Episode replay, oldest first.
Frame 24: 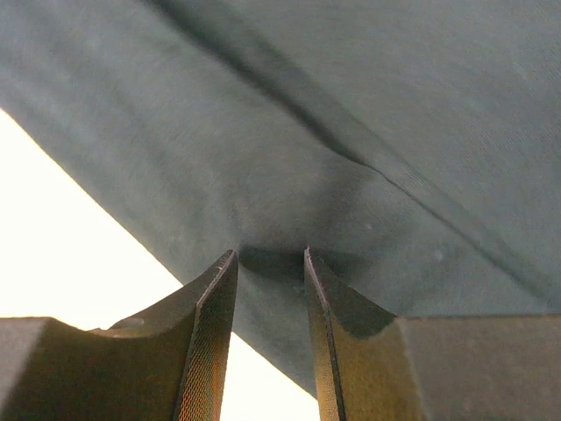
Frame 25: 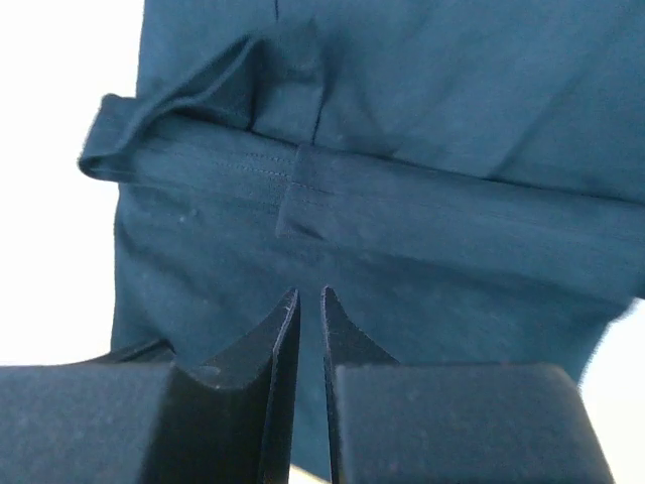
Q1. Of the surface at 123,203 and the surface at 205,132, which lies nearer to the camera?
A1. the surface at 205,132

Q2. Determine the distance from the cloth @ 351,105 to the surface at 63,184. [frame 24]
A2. roughly 0.157 m

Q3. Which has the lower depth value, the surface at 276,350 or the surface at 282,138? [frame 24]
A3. the surface at 282,138

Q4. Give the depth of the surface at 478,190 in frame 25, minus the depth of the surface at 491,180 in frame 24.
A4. 0.038 m

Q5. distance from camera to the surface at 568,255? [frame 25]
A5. roughly 0.153 m

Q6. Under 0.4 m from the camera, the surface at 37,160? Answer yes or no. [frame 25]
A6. yes

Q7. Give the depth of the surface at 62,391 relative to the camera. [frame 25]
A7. roughly 0.033 m

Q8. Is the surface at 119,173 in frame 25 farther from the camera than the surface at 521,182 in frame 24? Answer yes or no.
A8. yes

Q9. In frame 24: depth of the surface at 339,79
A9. roughly 0.127 m

